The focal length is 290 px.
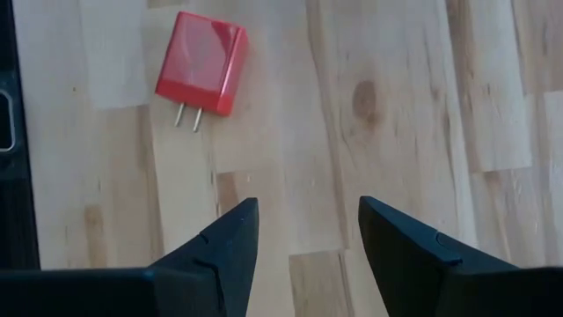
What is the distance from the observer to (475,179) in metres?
0.198

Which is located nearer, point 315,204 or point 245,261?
point 245,261

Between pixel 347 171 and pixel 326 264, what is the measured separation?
0.068 m

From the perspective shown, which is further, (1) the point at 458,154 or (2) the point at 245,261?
(1) the point at 458,154

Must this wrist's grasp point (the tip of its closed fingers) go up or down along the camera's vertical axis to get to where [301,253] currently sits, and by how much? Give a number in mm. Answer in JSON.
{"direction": "down", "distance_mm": 48}

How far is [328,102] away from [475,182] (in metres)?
0.117

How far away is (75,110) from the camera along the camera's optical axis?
21.2 cm

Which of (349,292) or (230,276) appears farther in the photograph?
(349,292)

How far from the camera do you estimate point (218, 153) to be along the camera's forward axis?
0.678 feet

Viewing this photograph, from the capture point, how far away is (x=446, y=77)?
200 millimetres

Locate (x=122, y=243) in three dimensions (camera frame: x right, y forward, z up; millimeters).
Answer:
(-121, 209, -62)

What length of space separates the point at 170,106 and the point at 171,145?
2.9 centimetres

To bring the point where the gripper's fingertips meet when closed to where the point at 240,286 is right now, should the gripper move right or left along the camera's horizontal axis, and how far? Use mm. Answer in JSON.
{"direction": "left", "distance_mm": 23}

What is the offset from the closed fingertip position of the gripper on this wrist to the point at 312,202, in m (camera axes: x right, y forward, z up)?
(0.008, 0.094, -0.012)

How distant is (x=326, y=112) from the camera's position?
0.668ft

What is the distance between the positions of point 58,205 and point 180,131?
0.109m

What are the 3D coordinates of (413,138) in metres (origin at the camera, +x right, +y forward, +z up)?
(0.089, 0.201, 0.015)

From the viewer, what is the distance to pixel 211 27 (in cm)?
18.0

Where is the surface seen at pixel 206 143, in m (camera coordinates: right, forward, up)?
(-0.059, 0.207, 0.011)

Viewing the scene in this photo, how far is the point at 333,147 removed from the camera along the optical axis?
0.666 feet

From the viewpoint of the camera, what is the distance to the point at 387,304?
0.084 meters

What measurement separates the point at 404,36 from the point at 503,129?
0.314 ft

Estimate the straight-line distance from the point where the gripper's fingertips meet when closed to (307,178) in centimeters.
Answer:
9.4

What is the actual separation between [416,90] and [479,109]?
46 millimetres

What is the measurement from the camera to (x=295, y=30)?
205 mm
